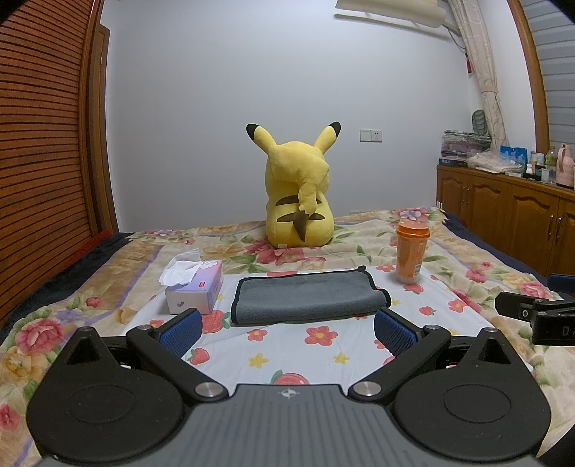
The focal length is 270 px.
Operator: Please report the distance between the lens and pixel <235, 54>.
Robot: Its depth is about 148.2 centimetres.
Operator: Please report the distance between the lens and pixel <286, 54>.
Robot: Its depth is about 151.4 centimetres.
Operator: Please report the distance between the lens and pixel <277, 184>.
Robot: Its depth is about 87.4 centimetres.
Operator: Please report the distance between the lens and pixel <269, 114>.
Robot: Its depth is about 166.6 centimetres.
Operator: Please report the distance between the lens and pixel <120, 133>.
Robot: Its depth is about 157.2 centimetres.
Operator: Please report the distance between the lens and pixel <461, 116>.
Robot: Its depth is about 170.7 centimetres.
